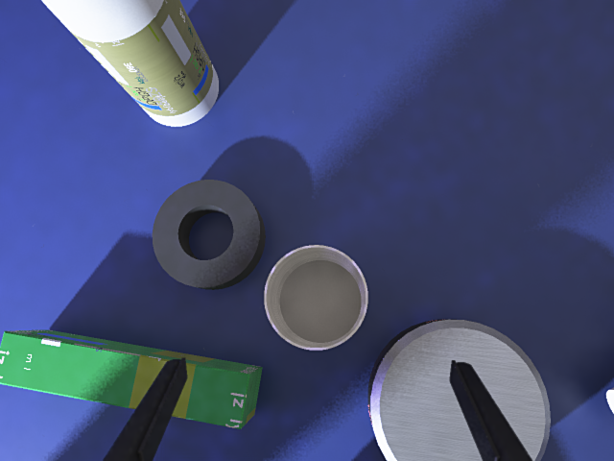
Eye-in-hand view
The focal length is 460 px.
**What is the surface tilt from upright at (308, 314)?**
90°.

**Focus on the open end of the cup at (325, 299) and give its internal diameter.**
47 mm.

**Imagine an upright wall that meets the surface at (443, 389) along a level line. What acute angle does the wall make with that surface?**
90°.

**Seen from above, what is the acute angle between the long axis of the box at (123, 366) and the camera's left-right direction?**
9°.

